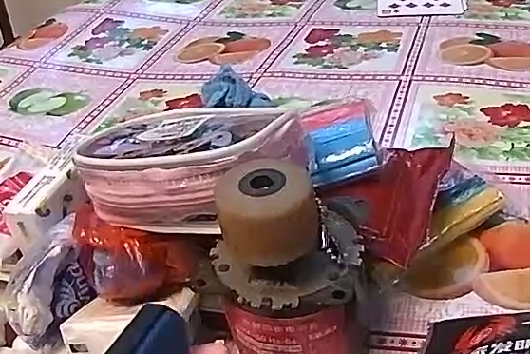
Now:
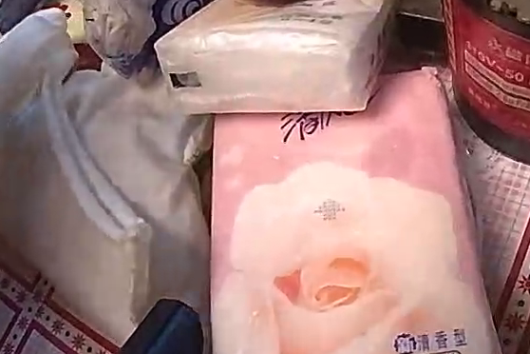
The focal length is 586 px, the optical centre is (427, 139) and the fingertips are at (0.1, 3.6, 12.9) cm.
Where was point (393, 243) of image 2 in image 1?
out of view
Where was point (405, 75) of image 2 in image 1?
[206, 345]
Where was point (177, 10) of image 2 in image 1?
[65, 307]
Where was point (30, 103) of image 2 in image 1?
out of view
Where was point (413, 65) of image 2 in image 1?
[212, 339]
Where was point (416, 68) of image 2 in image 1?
[213, 341]
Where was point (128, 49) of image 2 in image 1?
[37, 330]
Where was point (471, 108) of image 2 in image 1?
out of view
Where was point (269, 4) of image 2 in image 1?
[122, 305]
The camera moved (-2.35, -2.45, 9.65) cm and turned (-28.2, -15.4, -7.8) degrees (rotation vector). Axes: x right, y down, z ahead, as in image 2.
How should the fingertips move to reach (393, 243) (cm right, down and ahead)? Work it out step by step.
Same point in image 1: out of view, so can't triangulate
Depth ≈ 11.2 cm
Right of the camera = (x - centre x) * depth / focal length = (393 - 427) * 11.2 / 586 = -0.6 cm
Down from the camera = (y - centre y) * depth / focal length = (243 - 139) * 11.2 / 586 = 2.0 cm
From the fingertips = (right, down, depth) - fingertips = (-0.6, 2.0, 11.2) - (0.1, 3.6, 12.9) = (-0.7, -1.6, -1.7) cm
Would the fingertips close on that exact spot? no
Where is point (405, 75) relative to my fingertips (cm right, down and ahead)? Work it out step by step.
Same point in image 1: (206, 345)
Lens distortion: too large to triangulate
Depth ≈ 13.8 cm
Right of the camera = (x - centre x) * depth / focal length = (405 - 427) * 13.8 / 586 = -0.5 cm
Down from the camera = (y - centre y) * depth / focal length = (75 - 139) * 13.8 / 586 = -1.5 cm
From the fingertips = (right, down, depth) - fingertips = (-0.5, -1.5, 13.8) - (0.1, 3.6, 12.9) = (-0.6, -5.1, 0.9) cm
Would the fingertips close on that exact spot? no
